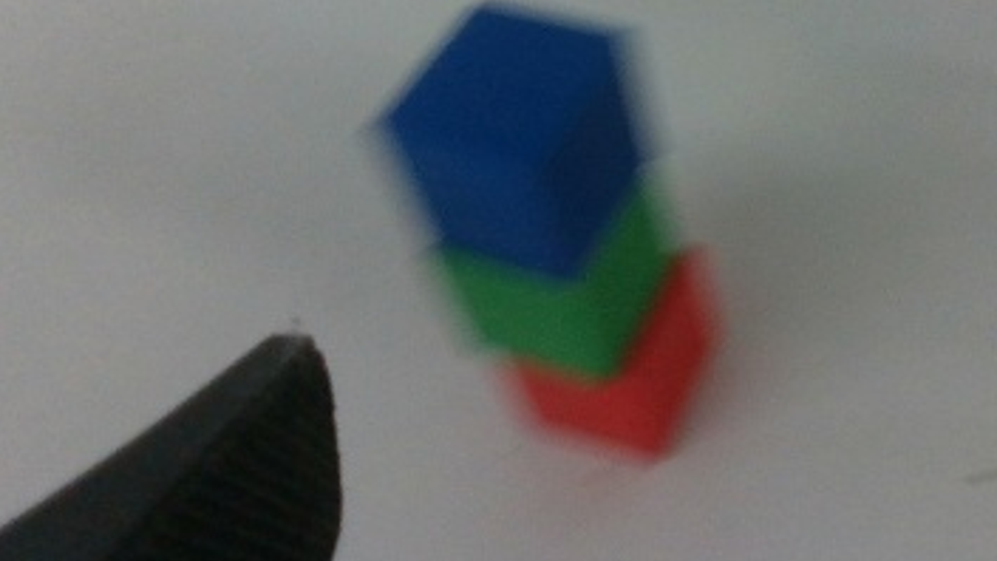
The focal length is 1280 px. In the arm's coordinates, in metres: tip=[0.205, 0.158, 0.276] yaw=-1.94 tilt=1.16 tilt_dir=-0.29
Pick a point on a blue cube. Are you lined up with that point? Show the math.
Blue cube: pixel (514, 131)
Spot straight below the gripper: below the image
Gap right in the image ≈ -0.067 m
Gap up in the image ≈ 0.164 m
Image right, in the arm's axes = (cos(yaw), sin(yaw)) = (cos(-1.94), sin(-1.94)) = (-0.361, -0.933)
Image up, in the arm's axes = (-sin(yaw), cos(yaw)) = (0.933, -0.361)
Move = gap right × image right + gap up × image up = -0.067 × (-0.361, -0.933) + 0.164 × (0.933, -0.361) = (0.177, 0.003) m
Target = tip + move = (0.205, 0.158) + (0.177, 0.003) = (0.382, 0.161) m
Length of the move = √(0.177² + 0.003²) = 0.177 m
Lined up (within 0.02 m)? 0.177 ≥ 0.02, so no
